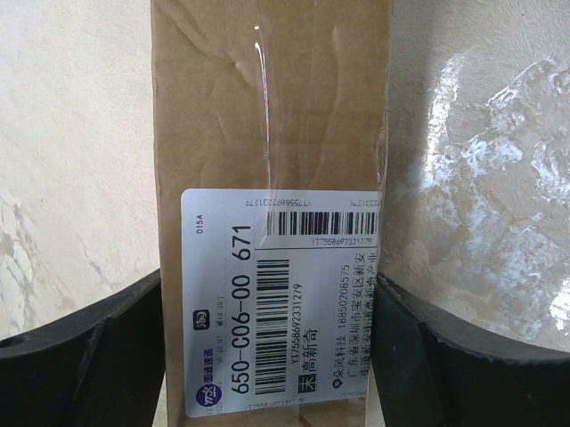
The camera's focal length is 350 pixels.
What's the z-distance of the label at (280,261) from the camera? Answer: Roughly 114 millimeters from the viewpoint.
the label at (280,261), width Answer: That'd be about 63 millimeters.
